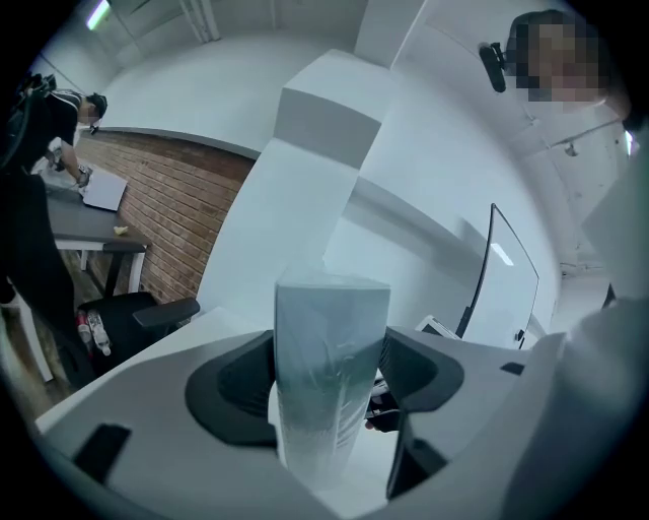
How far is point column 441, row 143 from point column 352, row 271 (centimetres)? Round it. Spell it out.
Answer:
Ninety-seven centimetres
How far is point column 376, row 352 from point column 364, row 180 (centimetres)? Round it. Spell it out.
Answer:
Sixty-nine centimetres
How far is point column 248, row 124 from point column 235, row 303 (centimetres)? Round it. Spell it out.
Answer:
Eighty-five centimetres
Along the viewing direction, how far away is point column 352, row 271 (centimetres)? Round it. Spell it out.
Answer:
Seventy-six centimetres
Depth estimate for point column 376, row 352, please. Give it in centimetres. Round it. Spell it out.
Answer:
Seven centimetres
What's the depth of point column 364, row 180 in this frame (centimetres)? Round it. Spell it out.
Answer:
Sixty-two centimetres
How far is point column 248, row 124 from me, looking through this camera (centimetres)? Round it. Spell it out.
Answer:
Fifty-eight centimetres
